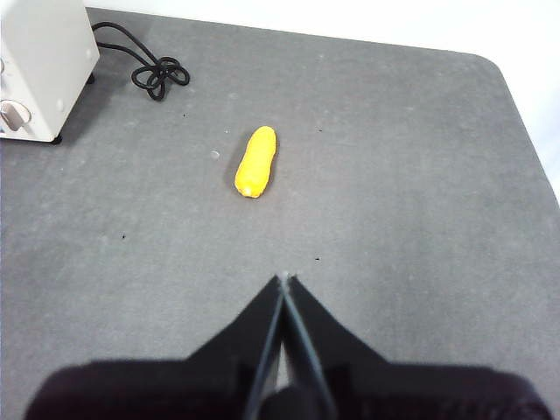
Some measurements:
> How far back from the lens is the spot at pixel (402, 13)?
Approx. 773 mm.
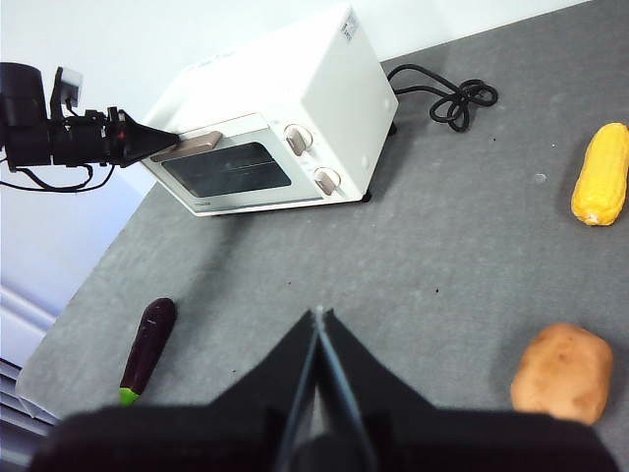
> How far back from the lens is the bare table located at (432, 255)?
Approx. 525 mm.
